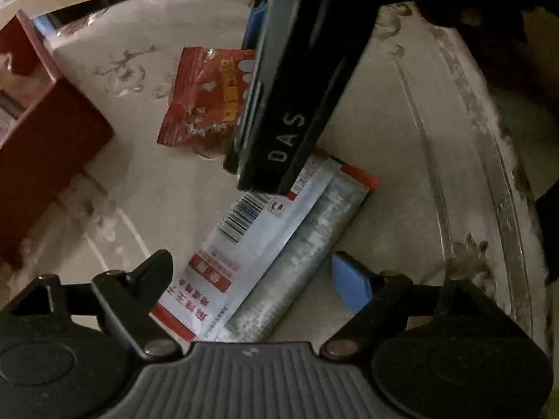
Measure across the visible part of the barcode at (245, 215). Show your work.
Real size ≈ 1.3 cm
Edge pixels: (233, 205), (253, 221)
Size in the image = √((253 − 233)² + (221 − 205)²) = 26 px
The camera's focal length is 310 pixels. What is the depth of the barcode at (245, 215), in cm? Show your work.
Depth = focal length × real size / size in the image = 310 × 1.3 / 26 = 15.5 cm
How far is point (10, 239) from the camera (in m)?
0.170
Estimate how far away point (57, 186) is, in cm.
18.0
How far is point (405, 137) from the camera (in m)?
0.167
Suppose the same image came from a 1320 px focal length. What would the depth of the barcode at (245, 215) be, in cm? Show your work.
Depth = focal length × real size / size in the image = 1320 × 1.3 / 26 = 66.0 cm
